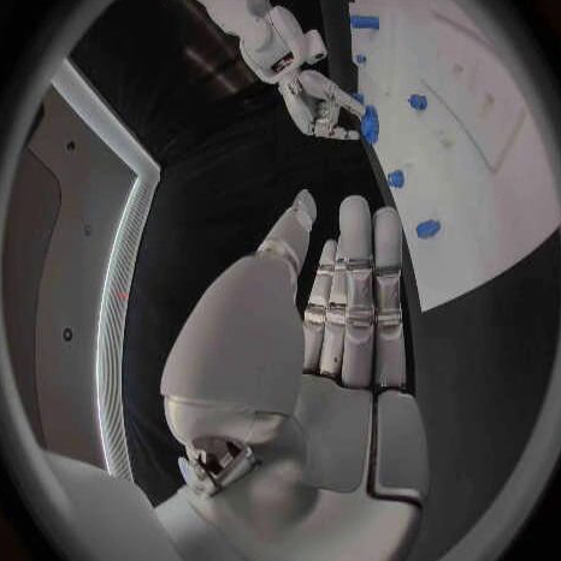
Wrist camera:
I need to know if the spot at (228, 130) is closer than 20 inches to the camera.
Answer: No
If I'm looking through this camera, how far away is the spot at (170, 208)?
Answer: Maybe 42.4 inches.
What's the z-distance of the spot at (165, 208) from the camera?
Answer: It's about 43.2 inches away.
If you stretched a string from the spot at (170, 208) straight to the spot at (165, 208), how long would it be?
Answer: The distance is about 2.8 inches.
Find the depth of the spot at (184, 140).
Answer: Estimated at 46.7 inches.
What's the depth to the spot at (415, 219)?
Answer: The spot at (415, 219) sits about 6.7 inches away.
